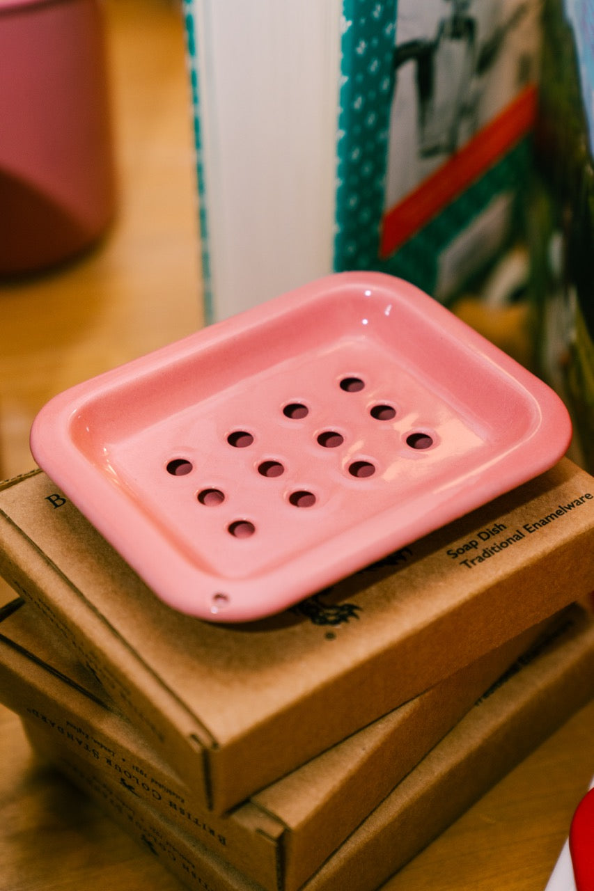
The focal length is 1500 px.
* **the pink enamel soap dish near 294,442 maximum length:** 132 millimetres
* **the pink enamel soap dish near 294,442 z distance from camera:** 404 millimetres
